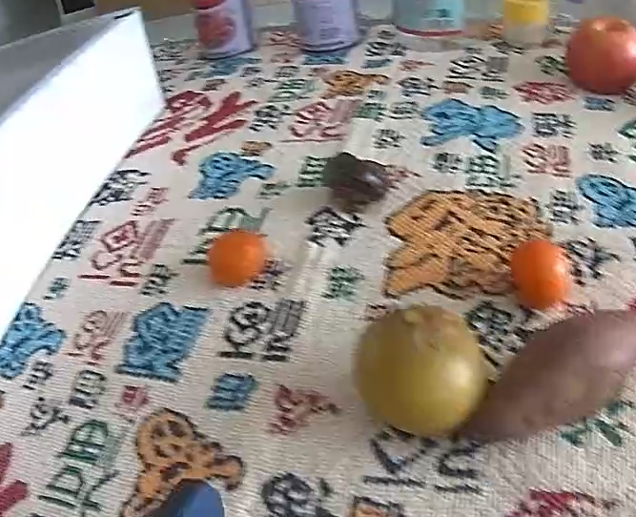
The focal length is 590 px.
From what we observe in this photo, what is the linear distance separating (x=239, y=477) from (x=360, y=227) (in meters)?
0.163

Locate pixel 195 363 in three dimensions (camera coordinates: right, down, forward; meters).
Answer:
(-0.061, 0.050, 0.282)

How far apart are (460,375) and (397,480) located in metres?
0.049

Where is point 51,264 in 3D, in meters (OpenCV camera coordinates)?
(-0.183, 0.000, 0.374)

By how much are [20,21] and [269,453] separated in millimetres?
4559

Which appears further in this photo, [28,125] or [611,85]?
[611,85]

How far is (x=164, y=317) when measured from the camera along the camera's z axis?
312mm

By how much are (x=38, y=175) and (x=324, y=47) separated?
0.310 metres

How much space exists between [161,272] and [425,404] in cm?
19.6

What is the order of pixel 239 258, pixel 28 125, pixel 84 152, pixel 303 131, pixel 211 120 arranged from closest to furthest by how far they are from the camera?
pixel 239 258 → pixel 28 125 → pixel 84 152 → pixel 303 131 → pixel 211 120

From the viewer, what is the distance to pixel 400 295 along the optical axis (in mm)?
290

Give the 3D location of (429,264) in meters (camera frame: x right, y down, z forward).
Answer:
(0.058, 0.003, 0.301)

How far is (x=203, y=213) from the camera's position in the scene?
14.93 inches

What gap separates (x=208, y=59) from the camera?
1.991ft

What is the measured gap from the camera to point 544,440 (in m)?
0.212

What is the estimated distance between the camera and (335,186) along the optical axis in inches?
13.57

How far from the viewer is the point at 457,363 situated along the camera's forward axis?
0.674 feet

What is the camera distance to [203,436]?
0.248 meters

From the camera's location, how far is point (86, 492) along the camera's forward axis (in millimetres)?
237

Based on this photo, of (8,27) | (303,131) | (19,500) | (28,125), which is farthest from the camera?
(8,27)

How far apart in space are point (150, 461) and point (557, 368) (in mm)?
177

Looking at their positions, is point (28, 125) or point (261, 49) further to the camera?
point (261, 49)

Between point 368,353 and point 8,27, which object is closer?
point 368,353
